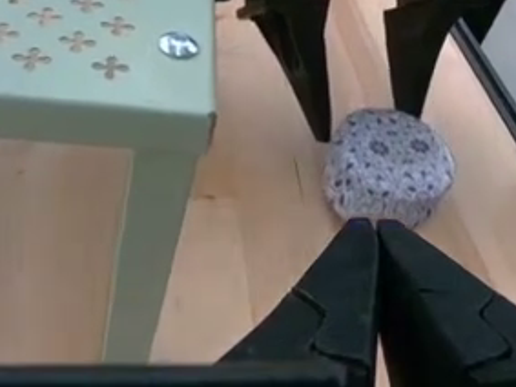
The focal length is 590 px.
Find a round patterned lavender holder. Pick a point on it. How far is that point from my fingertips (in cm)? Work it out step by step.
Where the fingertips would meet: at (377, 244), depth ≈ 11.0 cm
Round patterned lavender holder: at (387, 163), depth ≈ 28.1 cm
Ahead = object depth - fingertip depth = 28.1 - 11.0 = 17.1 cm
Right of the fingertips ≈ 2.1 cm
Down from the fingertips ≈ -0.9 cm
Distance = sqrt(ahead^2 + right^2 + down^2) = sqrt(17.1^2 + 2.1^2 + (-0.9)^2) = 17.3 cm
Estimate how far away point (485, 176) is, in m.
0.351
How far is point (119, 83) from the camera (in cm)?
12.8
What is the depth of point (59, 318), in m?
0.225
